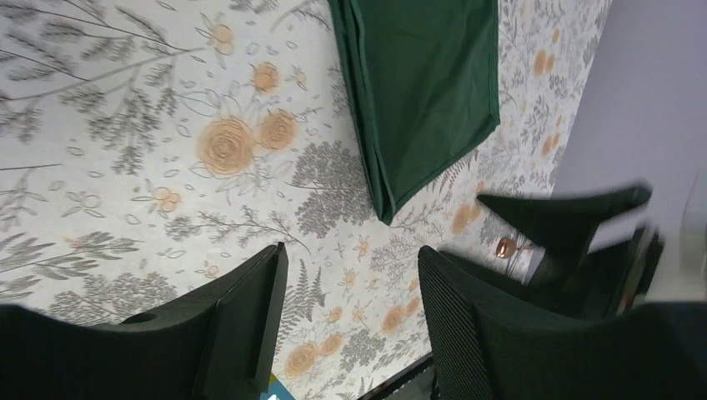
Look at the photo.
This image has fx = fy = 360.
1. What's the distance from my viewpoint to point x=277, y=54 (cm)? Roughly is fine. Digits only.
25
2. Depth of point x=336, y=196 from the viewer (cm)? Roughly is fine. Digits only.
33
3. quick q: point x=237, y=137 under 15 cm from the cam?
No
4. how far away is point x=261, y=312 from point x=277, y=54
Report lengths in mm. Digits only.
198
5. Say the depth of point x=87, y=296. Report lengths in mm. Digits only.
215
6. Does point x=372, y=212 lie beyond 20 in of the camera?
No
